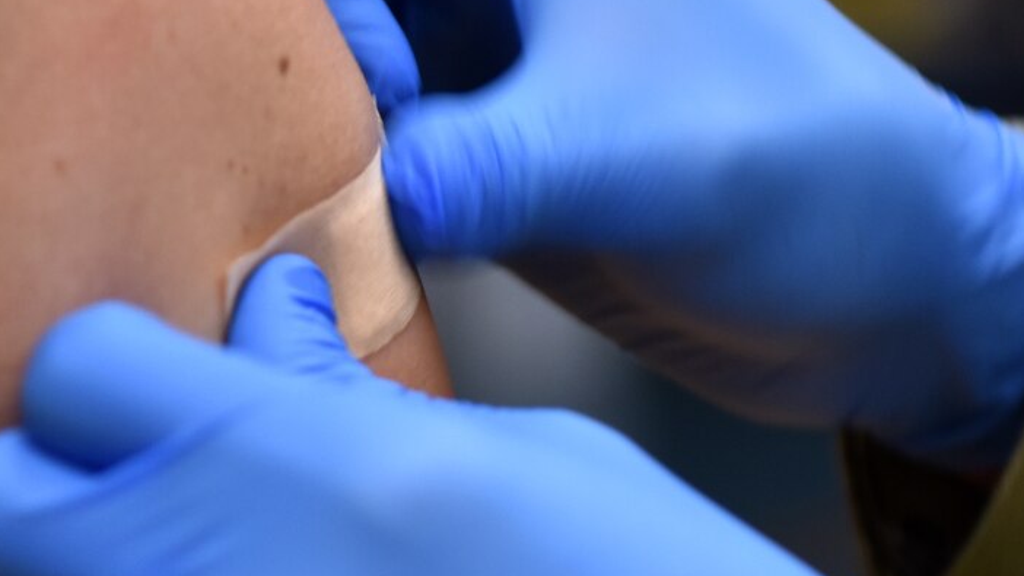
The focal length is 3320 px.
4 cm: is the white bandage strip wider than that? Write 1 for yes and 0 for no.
0

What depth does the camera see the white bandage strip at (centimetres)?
~52.1 cm

